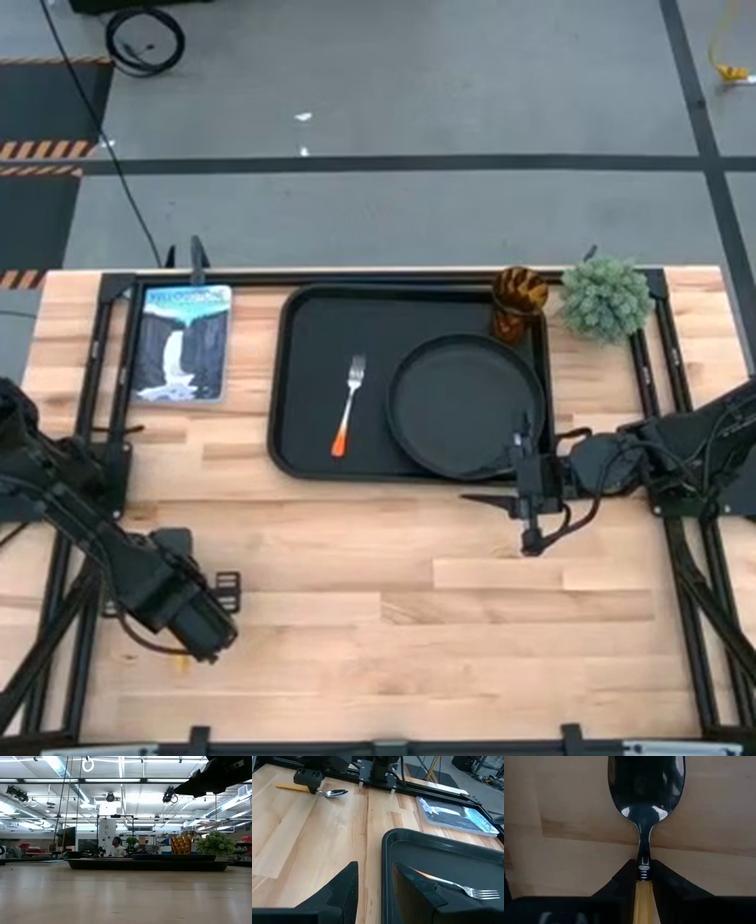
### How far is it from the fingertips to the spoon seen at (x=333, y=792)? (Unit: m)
Approx. 0.437 m

